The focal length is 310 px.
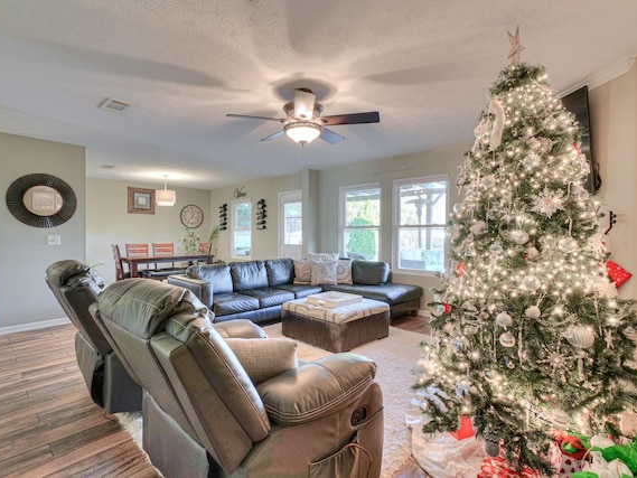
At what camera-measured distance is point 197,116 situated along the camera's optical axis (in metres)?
3.24

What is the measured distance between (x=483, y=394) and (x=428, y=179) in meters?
3.75

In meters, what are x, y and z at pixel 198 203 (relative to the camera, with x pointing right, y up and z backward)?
(-3.32, 0.99, -8.47)

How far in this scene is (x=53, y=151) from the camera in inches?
161

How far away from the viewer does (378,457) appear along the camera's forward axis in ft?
4.54

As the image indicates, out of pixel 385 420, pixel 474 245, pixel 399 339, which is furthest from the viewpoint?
pixel 399 339

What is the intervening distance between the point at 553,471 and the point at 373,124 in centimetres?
320

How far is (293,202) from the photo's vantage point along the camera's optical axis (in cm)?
657

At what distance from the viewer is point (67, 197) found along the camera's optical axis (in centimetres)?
417

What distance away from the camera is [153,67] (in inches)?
89.4

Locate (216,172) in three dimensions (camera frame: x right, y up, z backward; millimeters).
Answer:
(-2115, 1367, -6355)

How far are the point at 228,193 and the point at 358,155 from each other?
4.36 m

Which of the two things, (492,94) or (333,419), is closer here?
(333,419)

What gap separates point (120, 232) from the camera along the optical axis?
7123mm

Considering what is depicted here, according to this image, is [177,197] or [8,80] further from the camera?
[177,197]

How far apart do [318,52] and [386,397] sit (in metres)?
2.50

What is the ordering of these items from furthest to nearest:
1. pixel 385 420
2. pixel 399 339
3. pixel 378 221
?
pixel 378 221 > pixel 399 339 > pixel 385 420

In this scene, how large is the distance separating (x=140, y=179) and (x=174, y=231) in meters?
1.54

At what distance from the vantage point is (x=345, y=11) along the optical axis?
1.73m

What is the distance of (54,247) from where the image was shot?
410cm

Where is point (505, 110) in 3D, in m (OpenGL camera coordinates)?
(0.91, 0.63, -1.53)

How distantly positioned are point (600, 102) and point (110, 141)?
17.4 feet

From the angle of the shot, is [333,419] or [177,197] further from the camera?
[177,197]
